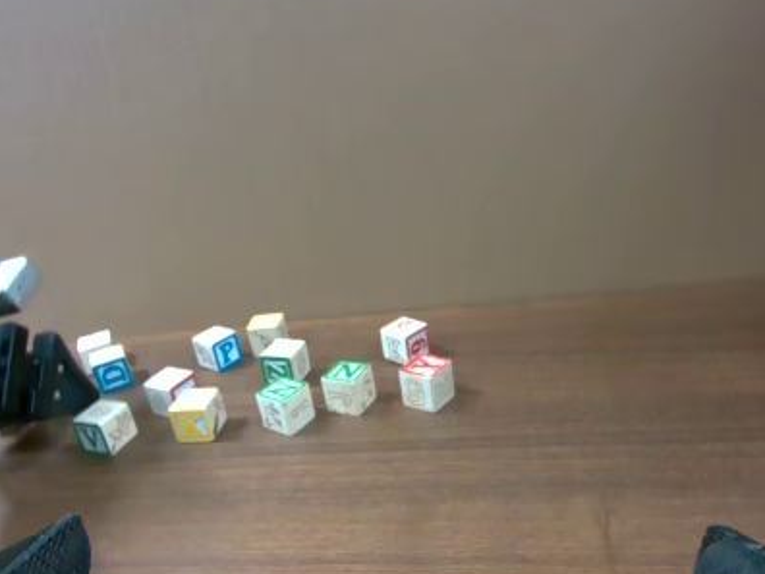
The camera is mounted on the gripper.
Pick the white cube at pixel (103, 424) as your reference: is the pale cube at pixel (348, 383) to the left or to the right in the frame?
Right.
Is the gripper's fingertip position past the pale cube at pixel (348, 383) after moving 20 centimetres forward?
No.
